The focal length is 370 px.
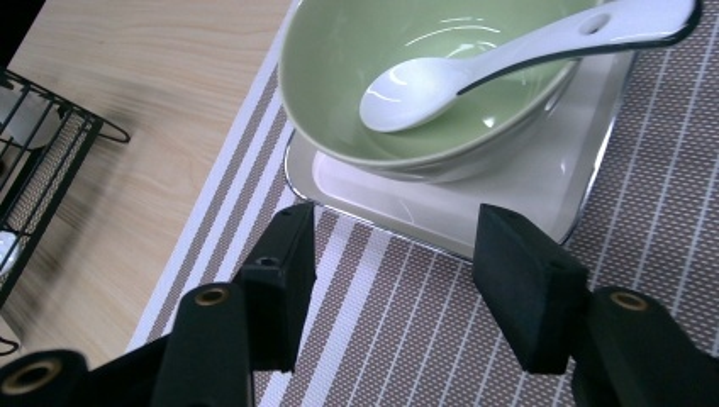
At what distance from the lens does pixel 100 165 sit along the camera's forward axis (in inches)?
13.16

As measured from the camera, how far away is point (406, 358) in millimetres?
168

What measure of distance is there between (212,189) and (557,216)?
0.214 meters

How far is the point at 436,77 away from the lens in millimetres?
166

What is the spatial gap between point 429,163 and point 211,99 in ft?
0.765

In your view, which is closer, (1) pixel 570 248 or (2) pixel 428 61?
(1) pixel 570 248

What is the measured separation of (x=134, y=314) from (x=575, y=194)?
0.915ft

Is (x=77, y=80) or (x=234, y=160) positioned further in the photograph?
(x=77, y=80)

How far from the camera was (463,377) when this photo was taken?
0.155 metres

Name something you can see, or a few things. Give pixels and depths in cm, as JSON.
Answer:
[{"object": "rack", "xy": [41, 161], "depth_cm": 32.2}, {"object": "plate", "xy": [528, 194], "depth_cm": 16.3}, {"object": "placemat", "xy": [407, 331], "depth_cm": 17.1}, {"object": "spoon", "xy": [441, 80], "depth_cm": 16.4}, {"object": "bowl", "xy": [339, 87], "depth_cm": 17.9}]

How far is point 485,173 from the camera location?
17.4 centimetres

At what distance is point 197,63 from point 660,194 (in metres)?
0.330

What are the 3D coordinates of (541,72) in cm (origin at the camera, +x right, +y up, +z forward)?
(7.6, 5.5, 15.2)

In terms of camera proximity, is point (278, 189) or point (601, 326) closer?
point (601, 326)

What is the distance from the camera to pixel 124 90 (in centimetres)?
35.6

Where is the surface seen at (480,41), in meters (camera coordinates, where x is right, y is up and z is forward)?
(0.060, 0.079, 0.180)

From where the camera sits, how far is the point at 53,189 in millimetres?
326

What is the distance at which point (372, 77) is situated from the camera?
0.191 m
